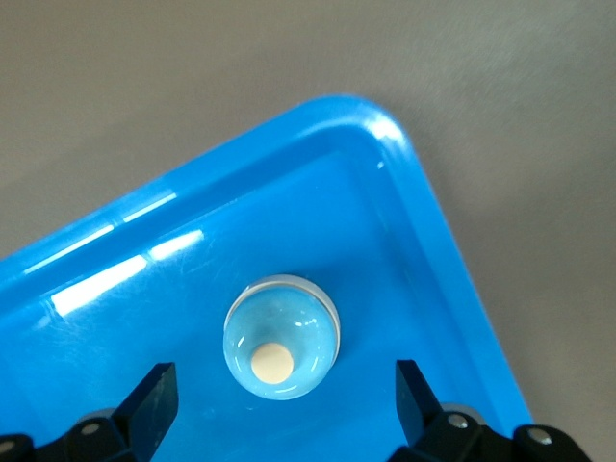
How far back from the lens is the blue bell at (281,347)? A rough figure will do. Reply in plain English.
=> It's roughly 17 cm from the lens.
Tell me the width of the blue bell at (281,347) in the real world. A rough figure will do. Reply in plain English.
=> The blue bell at (281,347): about 6 cm.
